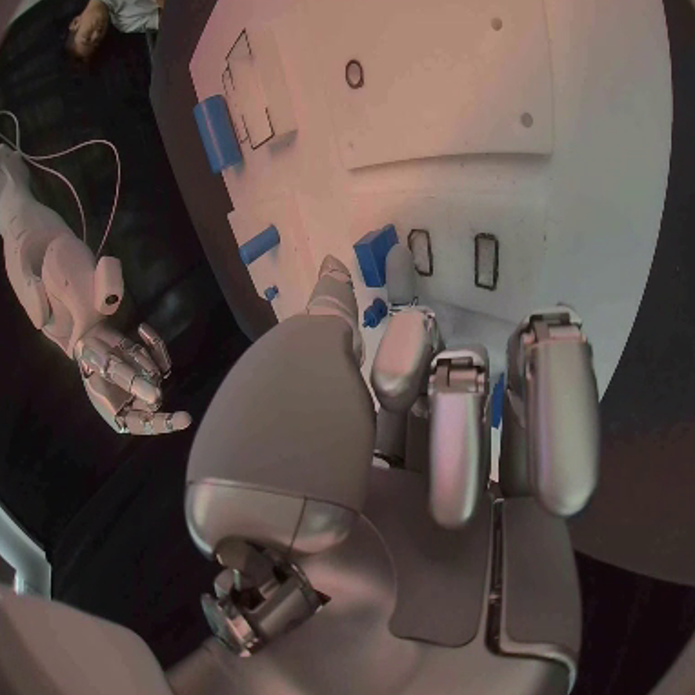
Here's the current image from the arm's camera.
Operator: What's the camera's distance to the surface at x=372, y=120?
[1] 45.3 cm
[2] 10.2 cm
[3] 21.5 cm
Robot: [2]
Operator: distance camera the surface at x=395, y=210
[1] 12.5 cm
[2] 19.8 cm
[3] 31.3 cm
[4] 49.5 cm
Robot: [1]
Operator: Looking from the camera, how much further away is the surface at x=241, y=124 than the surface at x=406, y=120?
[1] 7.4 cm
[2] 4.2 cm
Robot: [1]
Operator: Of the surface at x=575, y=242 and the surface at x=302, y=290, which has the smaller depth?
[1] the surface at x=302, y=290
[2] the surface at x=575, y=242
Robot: [2]
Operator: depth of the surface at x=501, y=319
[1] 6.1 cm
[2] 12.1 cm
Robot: [2]
